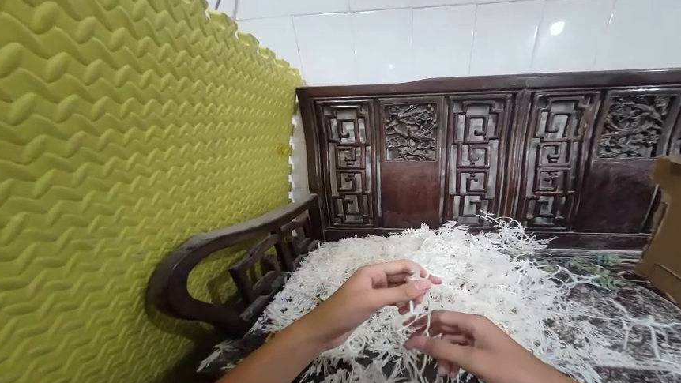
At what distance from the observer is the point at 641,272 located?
463 mm

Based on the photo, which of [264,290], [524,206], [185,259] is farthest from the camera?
[524,206]

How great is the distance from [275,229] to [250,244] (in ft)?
0.41

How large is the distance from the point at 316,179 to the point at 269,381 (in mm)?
677

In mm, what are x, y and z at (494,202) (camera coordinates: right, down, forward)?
(464, 41, 673)

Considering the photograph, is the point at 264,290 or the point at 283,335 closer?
the point at 283,335

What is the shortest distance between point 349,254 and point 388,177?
0.32 m

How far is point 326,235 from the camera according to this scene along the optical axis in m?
0.87

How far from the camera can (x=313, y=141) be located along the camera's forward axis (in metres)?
0.80

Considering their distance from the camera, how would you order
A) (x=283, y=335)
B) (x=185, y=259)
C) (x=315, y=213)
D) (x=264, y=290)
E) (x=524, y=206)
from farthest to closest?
(x=315, y=213)
(x=524, y=206)
(x=264, y=290)
(x=185, y=259)
(x=283, y=335)

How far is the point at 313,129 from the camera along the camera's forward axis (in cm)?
79.1

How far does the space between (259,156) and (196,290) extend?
0.40 metres

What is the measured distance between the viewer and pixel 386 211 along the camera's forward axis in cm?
78.7

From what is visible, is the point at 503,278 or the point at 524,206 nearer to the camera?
the point at 503,278

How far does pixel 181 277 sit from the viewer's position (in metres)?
0.40

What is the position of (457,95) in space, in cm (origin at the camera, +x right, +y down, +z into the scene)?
(31.4, -34.1, 64.5)

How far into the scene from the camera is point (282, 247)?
62.9 centimetres

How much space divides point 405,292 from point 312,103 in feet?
2.40

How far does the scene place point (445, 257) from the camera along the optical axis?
54.6 cm

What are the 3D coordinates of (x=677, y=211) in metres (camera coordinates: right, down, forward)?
(0.710, 0.050, 0.385)

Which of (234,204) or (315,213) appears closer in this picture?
(234,204)

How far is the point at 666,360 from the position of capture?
267 millimetres

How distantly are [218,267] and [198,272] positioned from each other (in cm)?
6.7
